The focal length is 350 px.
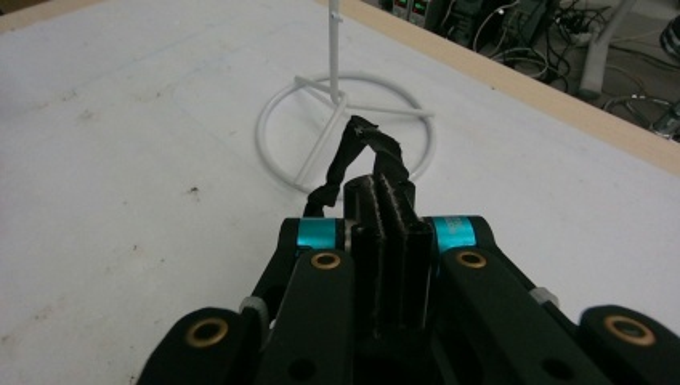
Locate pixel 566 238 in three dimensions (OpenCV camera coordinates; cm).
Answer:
(14.3, 2.9, 21.8)

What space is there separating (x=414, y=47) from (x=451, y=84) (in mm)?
93

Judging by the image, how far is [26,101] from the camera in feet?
0.95

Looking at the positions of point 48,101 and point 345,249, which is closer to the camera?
point 345,249

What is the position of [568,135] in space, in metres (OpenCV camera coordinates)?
(0.180, -0.044, 0.273)

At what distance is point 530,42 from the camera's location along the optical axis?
1.45 metres

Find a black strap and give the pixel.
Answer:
[387, 149]

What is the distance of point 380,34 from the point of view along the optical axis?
0.36m

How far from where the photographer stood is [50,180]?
24.0cm

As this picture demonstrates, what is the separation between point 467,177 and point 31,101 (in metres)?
0.36

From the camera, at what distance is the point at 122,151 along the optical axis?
25.7cm

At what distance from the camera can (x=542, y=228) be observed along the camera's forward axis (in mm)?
222

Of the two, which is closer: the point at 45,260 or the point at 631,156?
the point at 45,260

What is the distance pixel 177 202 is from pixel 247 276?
75mm

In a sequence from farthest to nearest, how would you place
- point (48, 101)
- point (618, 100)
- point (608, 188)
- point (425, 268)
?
point (618, 100)
point (48, 101)
point (608, 188)
point (425, 268)

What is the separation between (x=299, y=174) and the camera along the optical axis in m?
0.24

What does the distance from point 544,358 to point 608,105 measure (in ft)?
4.47

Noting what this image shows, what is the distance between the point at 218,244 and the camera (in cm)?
21.1
